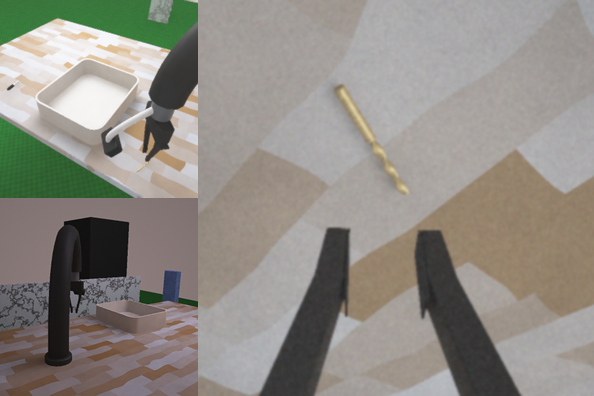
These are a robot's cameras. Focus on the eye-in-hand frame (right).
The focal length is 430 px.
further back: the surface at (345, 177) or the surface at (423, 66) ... The surface at (345, 177).
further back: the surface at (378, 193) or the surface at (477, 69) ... The surface at (378, 193).
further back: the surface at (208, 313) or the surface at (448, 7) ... The surface at (208, 313).
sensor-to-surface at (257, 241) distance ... 19.4 cm.
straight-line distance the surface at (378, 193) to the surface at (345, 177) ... 1.6 cm.
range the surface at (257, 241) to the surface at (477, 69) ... 12.2 cm.
